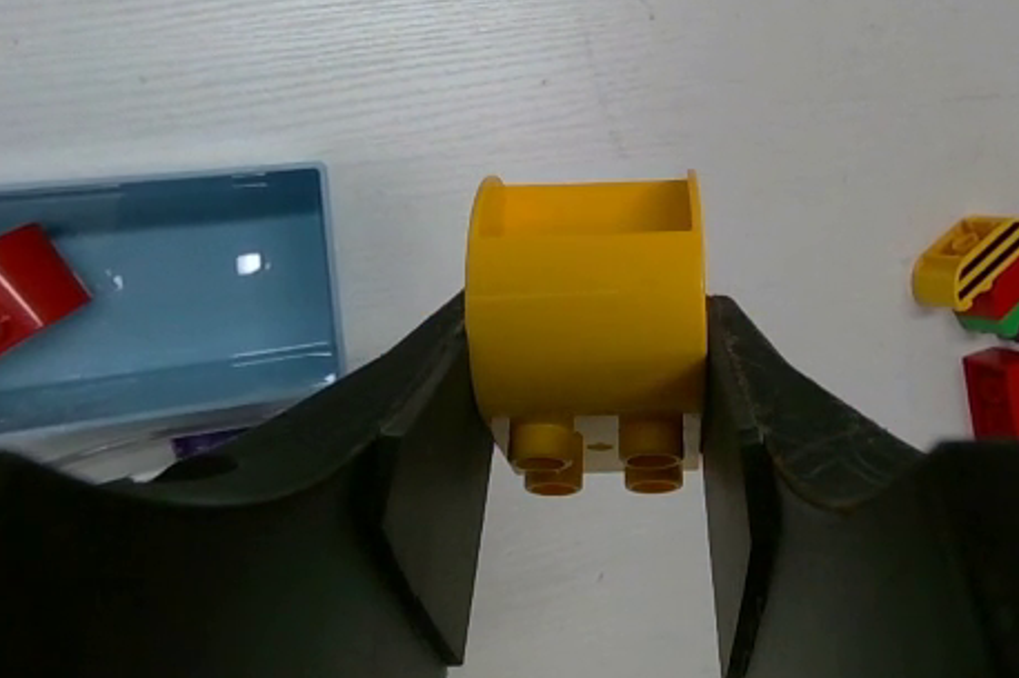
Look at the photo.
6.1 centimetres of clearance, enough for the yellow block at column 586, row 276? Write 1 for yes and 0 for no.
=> 1
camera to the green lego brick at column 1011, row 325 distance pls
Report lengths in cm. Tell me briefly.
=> That's 43.1 centimetres.
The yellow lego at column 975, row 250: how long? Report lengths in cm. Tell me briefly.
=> Looks like 5.9 centimetres.
